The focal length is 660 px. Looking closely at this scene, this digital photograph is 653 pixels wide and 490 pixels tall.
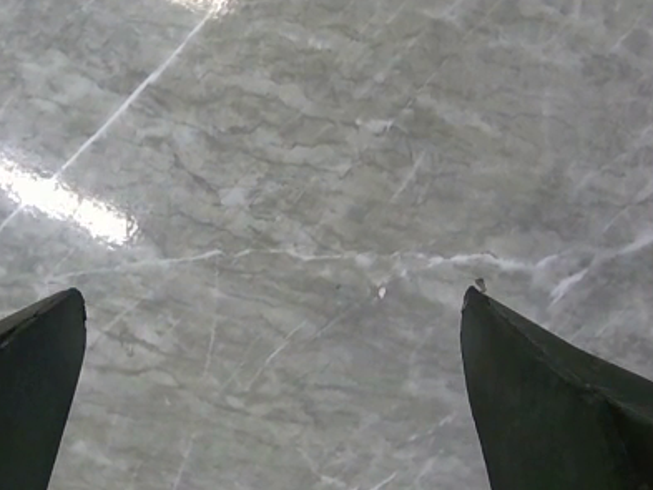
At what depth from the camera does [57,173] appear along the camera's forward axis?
0.32m

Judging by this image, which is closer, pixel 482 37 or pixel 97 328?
pixel 482 37

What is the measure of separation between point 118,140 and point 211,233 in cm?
6.5

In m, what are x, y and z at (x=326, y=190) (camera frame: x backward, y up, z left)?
(-0.320, 0.027, 0.000)

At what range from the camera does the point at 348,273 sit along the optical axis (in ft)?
1.08

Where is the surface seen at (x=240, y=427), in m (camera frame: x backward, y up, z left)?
(-0.347, -0.097, 0.046)

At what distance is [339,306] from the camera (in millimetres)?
332

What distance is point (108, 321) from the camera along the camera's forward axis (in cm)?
33.6

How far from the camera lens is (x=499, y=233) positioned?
12.73 inches

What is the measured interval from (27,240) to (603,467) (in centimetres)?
31.0

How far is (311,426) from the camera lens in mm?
347

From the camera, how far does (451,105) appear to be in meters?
0.31

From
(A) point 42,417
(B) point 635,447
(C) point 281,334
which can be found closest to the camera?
(B) point 635,447

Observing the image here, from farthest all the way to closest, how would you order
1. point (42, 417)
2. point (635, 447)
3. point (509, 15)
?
point (509, 15), point (42, 417), point (635, 447)

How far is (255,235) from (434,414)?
5.18 inches

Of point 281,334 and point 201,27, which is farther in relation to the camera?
point 281,334

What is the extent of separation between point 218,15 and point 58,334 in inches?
8.36

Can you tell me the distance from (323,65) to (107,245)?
0.14 metres

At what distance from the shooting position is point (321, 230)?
32.4 cm

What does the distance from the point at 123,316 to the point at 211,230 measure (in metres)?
0.07

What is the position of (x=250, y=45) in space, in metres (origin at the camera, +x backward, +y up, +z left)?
(-0.306, 0.094, 0.036)

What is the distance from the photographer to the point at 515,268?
0.33 meters
